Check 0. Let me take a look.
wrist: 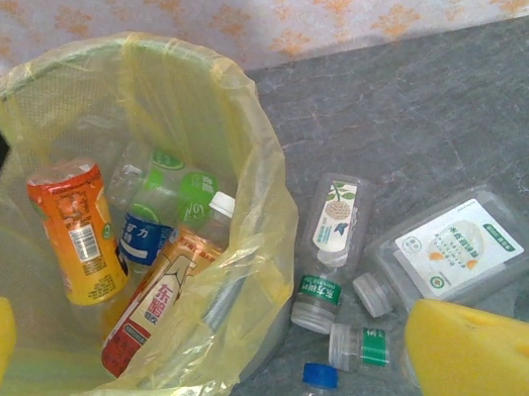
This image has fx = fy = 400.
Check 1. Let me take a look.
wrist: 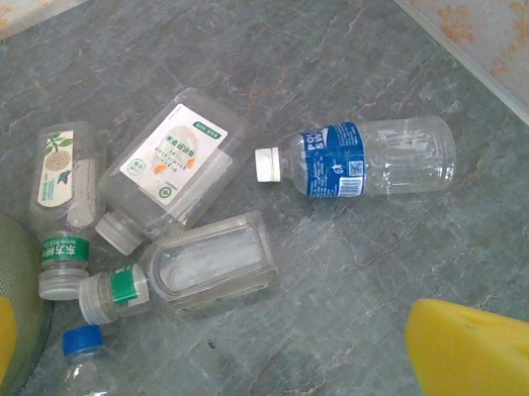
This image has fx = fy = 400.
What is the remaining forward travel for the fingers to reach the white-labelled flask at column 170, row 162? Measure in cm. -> 25.3
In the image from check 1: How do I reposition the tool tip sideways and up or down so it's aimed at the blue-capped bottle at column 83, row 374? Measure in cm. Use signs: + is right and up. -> -9.7, -20.1
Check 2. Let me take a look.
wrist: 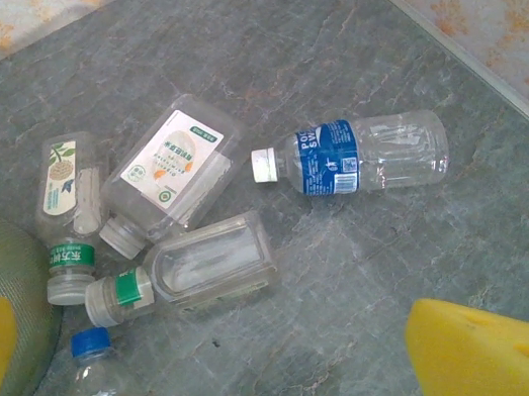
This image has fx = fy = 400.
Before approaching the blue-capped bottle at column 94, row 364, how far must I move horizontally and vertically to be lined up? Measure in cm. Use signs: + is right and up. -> -9.3, -20.8
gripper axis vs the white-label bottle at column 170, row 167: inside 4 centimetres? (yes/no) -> No
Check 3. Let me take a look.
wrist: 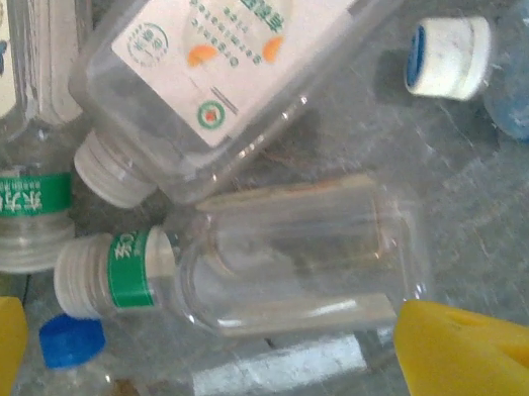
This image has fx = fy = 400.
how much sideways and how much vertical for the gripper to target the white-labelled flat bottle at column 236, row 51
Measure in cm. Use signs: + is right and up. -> 1.0, 4.6
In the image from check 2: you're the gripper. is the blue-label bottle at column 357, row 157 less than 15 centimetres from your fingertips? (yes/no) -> No
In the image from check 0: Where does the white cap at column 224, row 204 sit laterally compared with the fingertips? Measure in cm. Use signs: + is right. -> 1.2
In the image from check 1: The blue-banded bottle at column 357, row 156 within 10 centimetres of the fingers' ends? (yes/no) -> No
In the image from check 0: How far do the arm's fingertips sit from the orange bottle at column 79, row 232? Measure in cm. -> 27.5
